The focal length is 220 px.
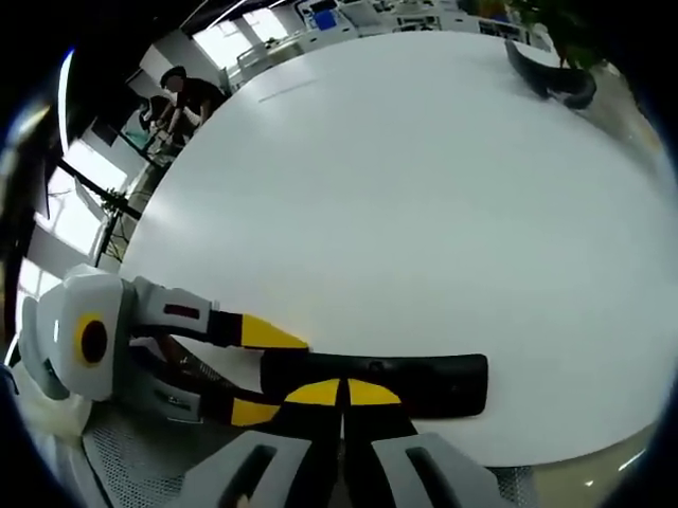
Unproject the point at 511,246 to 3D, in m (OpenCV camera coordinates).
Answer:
(0.123, -0.019, 0.127)

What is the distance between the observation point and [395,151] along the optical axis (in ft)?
0.648

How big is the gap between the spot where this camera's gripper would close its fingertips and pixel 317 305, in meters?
0.058

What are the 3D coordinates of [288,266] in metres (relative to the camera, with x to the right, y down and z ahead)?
(-0.046, -0.005, 0.193)

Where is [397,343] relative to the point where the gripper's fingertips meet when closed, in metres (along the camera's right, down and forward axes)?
(0.026, -0.009, 0.009)

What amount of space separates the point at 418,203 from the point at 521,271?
0.097 metres

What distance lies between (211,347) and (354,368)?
0.511 ft

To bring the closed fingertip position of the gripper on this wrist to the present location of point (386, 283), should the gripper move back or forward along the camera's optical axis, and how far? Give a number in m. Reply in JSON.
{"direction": "forward", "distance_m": 0.027}

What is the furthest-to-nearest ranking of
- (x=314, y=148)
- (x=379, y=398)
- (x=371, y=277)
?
(x=314, y=148)
(x=371, y=277)
(x=379, y=398)

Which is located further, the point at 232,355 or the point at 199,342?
the point at 199,342

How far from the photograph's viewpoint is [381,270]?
15.9 cm

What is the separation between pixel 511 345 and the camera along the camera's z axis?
0.350 ft

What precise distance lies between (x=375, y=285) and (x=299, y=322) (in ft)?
0.214

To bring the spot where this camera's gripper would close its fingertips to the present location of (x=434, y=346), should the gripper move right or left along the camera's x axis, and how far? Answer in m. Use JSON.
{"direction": "right", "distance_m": 0.048}

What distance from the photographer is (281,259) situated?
0.650 feet

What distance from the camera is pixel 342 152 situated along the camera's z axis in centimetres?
22.4

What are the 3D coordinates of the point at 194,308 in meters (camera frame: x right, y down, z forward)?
(-0.091, 0.023, 0.117)

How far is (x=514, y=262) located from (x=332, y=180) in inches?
7.10

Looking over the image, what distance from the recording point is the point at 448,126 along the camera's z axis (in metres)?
0.187

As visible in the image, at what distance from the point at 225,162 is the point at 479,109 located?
0.426 meters

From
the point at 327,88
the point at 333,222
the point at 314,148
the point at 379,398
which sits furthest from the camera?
the point at 327,88

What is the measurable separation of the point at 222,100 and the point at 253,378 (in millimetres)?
2229

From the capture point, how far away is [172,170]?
0.575 metres

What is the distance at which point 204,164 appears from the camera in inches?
15.89

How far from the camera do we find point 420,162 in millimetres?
182

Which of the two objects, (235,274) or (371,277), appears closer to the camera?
(371,277)

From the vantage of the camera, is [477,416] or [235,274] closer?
[477,416]
